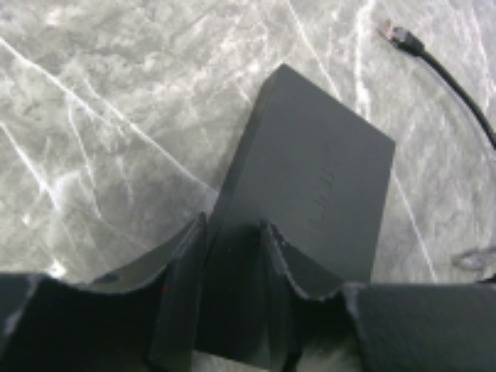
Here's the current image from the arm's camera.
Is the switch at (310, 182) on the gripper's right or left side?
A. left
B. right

B

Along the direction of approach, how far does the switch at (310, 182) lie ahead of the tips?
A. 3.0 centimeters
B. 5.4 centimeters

A

